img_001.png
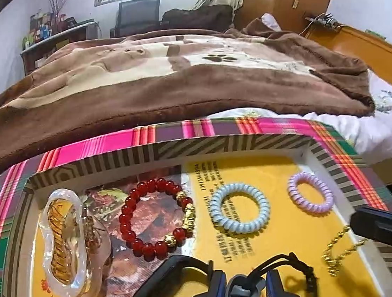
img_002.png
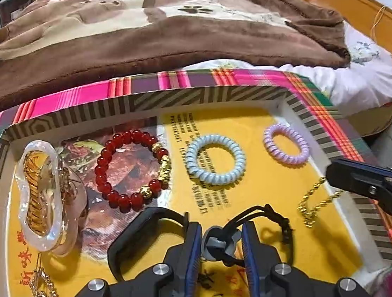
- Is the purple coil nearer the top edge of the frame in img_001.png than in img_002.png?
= no
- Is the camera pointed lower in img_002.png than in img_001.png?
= yes
